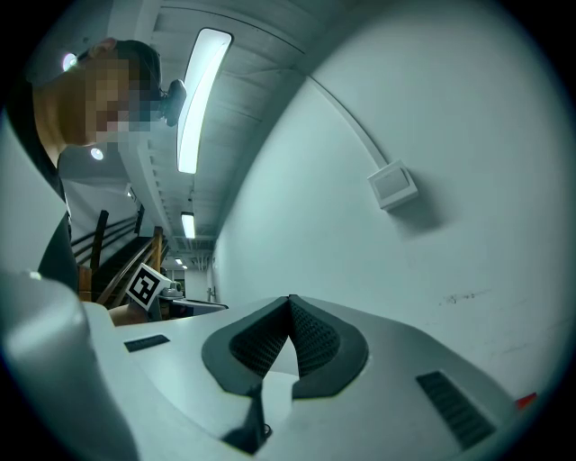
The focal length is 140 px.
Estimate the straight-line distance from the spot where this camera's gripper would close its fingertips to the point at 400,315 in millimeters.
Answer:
324

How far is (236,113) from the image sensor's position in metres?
0.99

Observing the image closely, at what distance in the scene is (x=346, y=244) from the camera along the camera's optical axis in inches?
14.66

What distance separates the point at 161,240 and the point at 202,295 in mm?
2375

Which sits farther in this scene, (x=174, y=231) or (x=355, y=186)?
(x=174, y=231)

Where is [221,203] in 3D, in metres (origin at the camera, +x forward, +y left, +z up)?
(2.310, 1.205, 0.492)

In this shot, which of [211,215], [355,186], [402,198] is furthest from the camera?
[211,215]

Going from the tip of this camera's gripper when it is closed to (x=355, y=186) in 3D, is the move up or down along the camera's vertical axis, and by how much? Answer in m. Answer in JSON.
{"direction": "up", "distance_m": 0.176}

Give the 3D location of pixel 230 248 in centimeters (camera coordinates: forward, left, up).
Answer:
(161.5, 71.3, -22.5)

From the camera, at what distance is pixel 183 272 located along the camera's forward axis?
383.5 cm

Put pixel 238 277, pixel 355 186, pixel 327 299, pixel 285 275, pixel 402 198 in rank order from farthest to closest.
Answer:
pixel 238 277
pixel 285 275
pixel 327 299
pixel 355 186
pixel 402 198

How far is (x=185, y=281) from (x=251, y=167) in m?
4.56

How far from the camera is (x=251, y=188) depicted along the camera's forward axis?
43.08 inches

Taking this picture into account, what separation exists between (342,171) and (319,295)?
421mm

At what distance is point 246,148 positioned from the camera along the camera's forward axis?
1388 mm

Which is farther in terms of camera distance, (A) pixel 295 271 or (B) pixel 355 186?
(A) pixel 295 271

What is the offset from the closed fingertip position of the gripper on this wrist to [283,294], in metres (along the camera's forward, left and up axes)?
(0.515, 0.013, -0.261)

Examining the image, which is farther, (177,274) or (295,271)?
(177,274)

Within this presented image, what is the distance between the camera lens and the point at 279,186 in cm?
71.3

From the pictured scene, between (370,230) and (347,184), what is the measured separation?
153 millimetres

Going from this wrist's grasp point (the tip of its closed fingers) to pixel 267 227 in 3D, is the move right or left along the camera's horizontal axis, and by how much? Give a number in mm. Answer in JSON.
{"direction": "left", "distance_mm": 113}

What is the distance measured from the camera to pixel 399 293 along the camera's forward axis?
9.48 inches

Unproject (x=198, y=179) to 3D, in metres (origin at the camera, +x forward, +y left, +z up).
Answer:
(1.654, 1.263, 0.711)

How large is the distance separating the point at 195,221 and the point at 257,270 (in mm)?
2626

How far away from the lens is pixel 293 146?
2.039ft

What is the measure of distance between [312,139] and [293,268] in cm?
55.8

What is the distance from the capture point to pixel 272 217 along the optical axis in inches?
29.83
